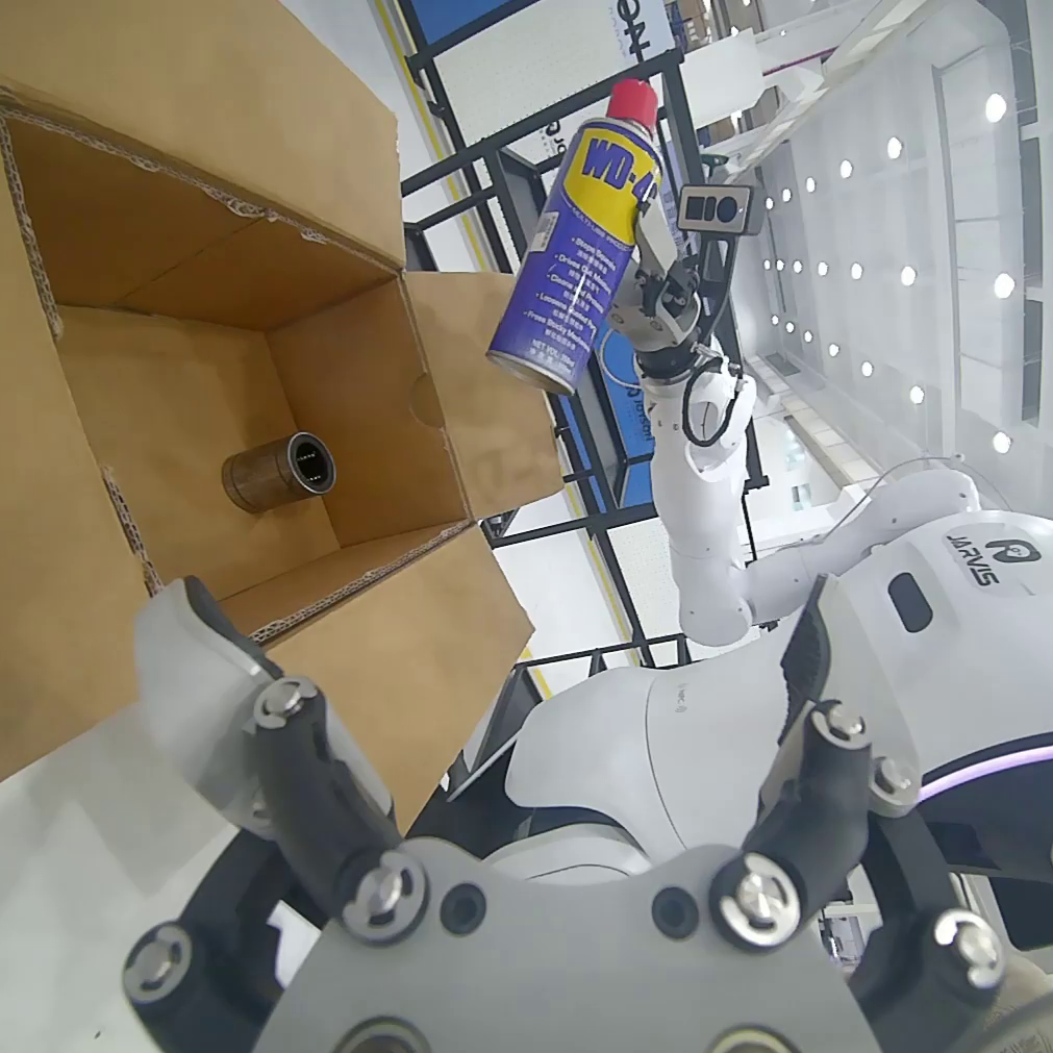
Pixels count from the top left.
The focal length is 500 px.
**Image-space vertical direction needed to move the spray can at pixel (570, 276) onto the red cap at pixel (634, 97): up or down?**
up

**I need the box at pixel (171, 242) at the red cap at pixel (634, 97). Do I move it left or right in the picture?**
right

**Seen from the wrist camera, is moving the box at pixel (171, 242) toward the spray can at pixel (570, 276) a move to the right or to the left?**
right

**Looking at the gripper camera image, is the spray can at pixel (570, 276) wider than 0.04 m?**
Yep

